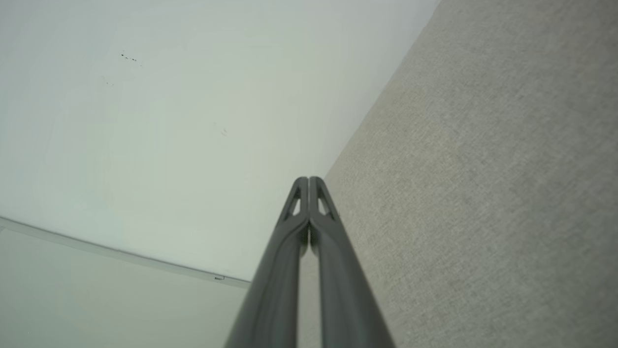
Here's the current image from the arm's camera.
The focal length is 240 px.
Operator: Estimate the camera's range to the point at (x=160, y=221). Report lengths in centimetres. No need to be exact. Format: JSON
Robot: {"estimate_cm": 83}
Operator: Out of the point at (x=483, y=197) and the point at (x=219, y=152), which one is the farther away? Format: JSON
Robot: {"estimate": "point at (x=219, y=152)"}
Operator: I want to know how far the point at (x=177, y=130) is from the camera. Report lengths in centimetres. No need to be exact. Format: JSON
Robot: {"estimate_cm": 65}
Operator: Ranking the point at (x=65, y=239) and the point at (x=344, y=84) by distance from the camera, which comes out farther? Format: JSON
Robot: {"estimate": "point at (x=65, y=239)"}
